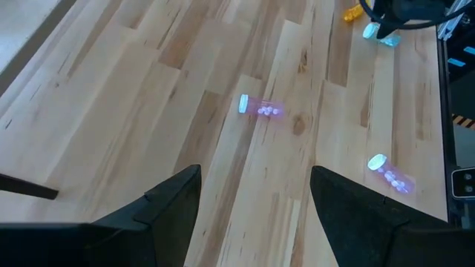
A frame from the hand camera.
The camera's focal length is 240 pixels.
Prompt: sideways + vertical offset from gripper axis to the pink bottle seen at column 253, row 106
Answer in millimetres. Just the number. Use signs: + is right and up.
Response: (11, -27)

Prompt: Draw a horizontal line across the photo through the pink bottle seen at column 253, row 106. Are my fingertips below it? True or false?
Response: true

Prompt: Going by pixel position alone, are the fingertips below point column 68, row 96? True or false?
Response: true

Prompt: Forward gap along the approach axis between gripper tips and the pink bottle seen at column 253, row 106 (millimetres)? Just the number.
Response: 260

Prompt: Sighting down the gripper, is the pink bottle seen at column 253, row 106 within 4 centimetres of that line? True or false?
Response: true

